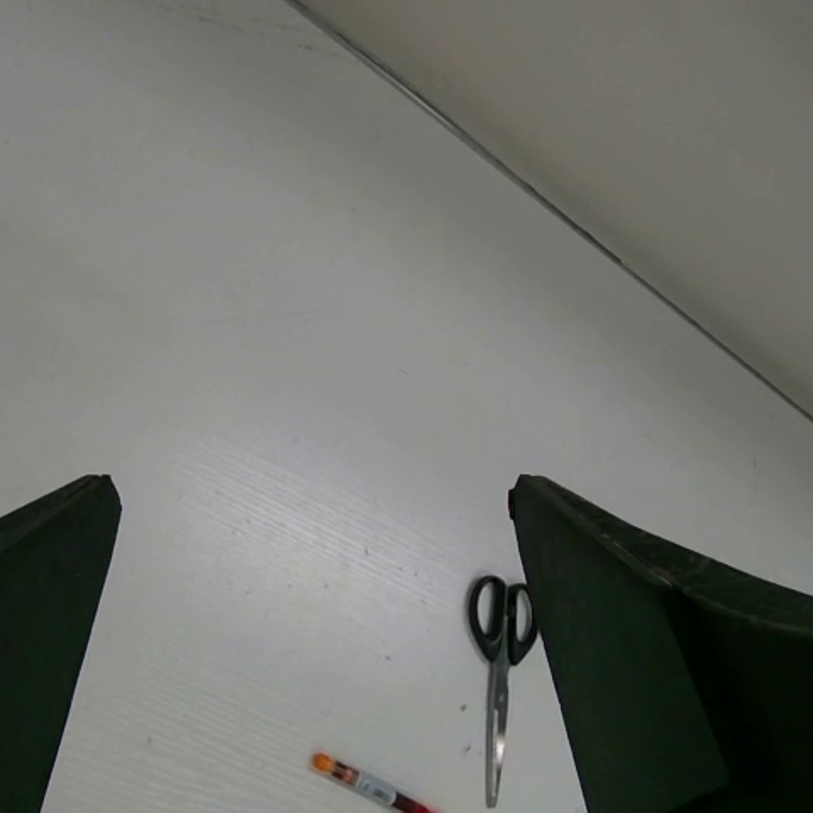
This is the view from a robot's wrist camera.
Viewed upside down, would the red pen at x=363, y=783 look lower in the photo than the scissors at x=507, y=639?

No.

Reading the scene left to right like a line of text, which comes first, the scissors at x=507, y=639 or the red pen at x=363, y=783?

The red pen.

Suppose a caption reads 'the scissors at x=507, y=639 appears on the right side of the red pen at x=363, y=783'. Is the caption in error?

No.

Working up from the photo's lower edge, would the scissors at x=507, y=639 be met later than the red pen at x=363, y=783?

Yes.

